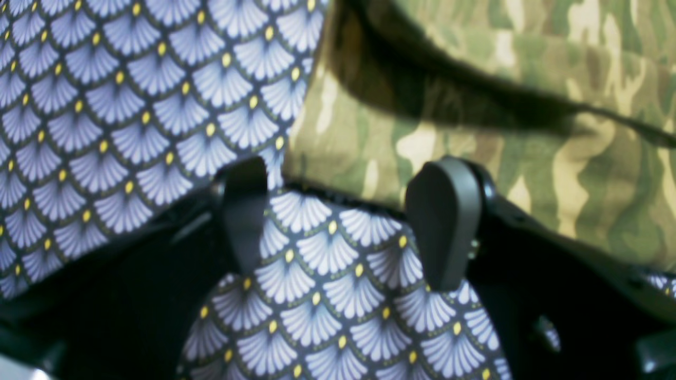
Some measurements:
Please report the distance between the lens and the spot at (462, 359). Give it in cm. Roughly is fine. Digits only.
15
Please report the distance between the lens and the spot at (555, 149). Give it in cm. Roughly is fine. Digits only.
15
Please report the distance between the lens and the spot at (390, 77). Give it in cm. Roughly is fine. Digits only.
16
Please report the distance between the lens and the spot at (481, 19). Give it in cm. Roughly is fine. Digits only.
16
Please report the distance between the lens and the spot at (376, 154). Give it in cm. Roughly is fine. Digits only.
16
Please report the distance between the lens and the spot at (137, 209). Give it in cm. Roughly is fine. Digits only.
16
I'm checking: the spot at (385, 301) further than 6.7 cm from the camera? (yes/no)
yes
